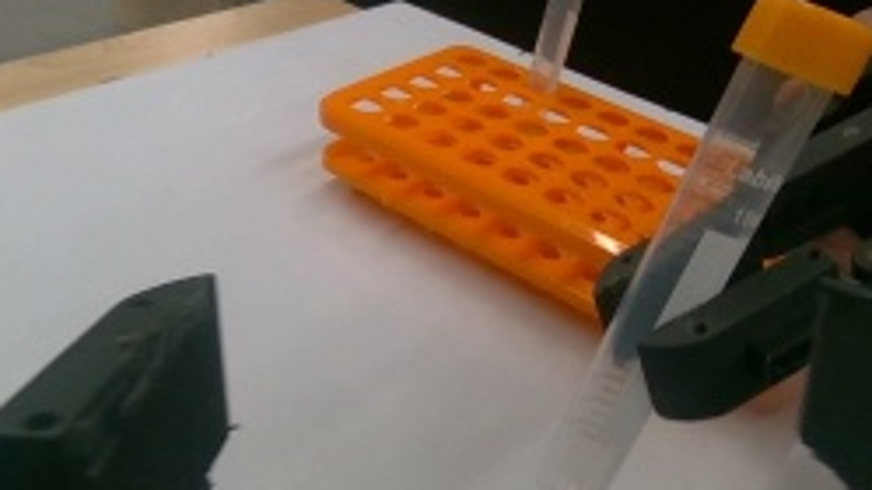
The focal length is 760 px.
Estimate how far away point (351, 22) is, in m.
0.58
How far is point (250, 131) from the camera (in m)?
0.43
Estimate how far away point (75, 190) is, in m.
0.37
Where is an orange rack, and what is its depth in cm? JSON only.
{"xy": [527, 173], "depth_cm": 33.9}
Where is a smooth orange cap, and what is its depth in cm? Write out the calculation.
Pixel: (807, 40)
Endpoints: (747, 17), (864, 64)
Size in pixels = √((864 - 747)² + (64 - 17)²) = 126 px
Real size ≈ 2.0 cm
Distance from the camera = focal length · real size / size in pixels = 760 · 2.0 / 126 = 12.1 cm
